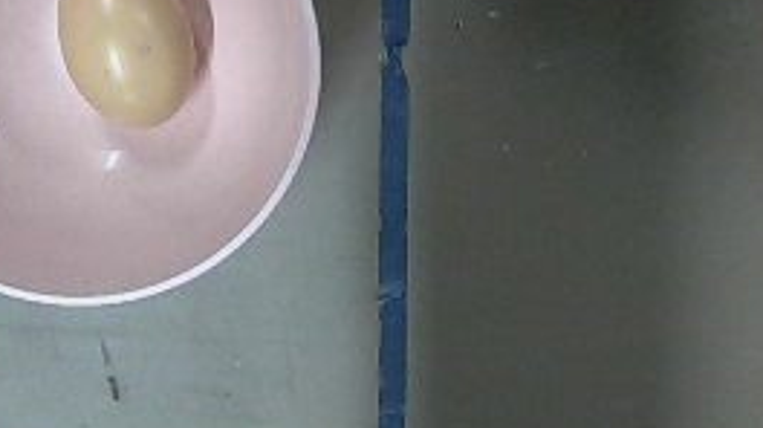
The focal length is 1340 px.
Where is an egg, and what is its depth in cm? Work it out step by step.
Location: (128, 44)
Endpoints: (64, 60), (187, 19)
Size in pixels = √((187 - 64)² + (60 - 19)²) = 130 px
Actual size ≈ 4.3 cm
Distance from the camera = focal length · actual size / size in pixels = 1340 · 4.3 / 130 = 44.3 cm
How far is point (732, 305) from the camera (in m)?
0.477
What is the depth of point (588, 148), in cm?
46.7
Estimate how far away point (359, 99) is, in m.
0.467
